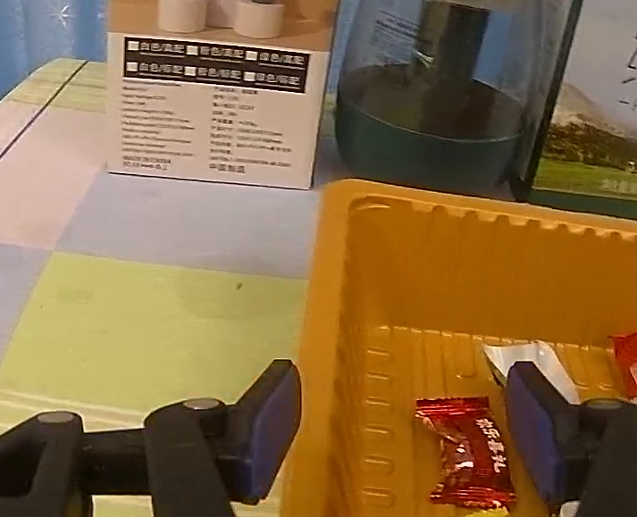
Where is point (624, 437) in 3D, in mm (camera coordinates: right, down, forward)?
(43, 26, 86)

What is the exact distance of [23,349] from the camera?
0.28 metres

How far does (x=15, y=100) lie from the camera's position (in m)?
0.47

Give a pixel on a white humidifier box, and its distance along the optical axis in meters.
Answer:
(223, 41), 0.363 meters

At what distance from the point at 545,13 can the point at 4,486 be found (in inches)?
15.97

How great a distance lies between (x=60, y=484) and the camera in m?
0.08

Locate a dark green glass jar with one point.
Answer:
[442, 77]

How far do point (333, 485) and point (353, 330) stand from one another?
0.321 feet

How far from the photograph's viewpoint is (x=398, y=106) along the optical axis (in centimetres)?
37.3

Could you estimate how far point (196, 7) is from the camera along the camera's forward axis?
35.0 cm

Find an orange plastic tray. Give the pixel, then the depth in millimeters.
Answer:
[567,264], 308 millimeters

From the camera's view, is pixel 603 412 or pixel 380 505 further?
pixel 380 505

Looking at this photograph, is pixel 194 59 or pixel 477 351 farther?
pixel 194 59

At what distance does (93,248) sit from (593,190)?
314mm

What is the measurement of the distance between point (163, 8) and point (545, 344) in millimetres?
269

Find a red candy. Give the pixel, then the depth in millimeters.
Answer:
[469, 447], 251 millimeters

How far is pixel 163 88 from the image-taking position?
377 mm

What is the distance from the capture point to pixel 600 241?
30.3 centimetres

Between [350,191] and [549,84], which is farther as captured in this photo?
[549,84]

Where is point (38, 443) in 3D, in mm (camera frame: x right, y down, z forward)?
(-42, 28, 91)

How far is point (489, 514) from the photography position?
0.23m
